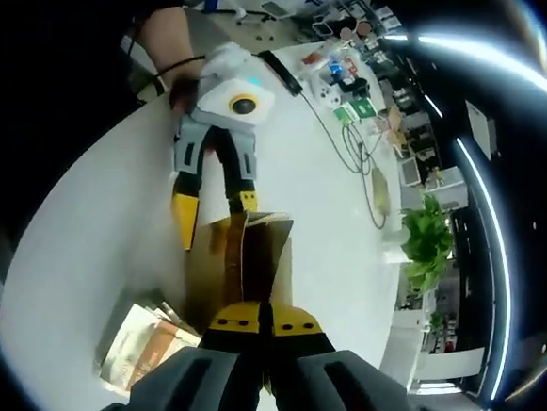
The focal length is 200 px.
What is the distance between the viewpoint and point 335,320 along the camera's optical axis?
41.4cm

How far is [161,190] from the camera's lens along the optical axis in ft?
0.72

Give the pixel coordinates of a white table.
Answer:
(85, 237)

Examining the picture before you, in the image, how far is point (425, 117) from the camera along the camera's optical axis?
13.267 ft

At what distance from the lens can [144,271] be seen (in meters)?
0.18

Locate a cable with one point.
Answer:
(353, 147)

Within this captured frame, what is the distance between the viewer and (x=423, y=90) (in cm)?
364.6

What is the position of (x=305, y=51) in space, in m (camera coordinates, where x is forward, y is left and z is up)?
(0.668, -0.138, 0.668)

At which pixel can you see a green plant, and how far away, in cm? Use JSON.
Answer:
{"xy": [424, 246], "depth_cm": 55.6}

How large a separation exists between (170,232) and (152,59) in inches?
10.59

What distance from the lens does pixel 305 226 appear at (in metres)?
0.40

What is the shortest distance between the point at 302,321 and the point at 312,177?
39.4cm

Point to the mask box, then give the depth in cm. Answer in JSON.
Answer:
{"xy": [245, 265], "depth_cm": 12.0}

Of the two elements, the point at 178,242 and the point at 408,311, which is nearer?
the point at 178,242

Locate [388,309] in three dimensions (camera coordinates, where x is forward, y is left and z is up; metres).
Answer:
(0.713, -0.525, -0.478)

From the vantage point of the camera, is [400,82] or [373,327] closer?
[373,327]

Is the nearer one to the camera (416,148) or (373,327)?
(373,327)

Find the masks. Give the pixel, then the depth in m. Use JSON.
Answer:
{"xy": [146, 345], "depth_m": 0.134}

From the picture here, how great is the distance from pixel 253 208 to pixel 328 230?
11.44 inches

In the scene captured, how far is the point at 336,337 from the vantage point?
404 millimetres

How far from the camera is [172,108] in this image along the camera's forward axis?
238mm

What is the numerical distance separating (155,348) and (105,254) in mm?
113
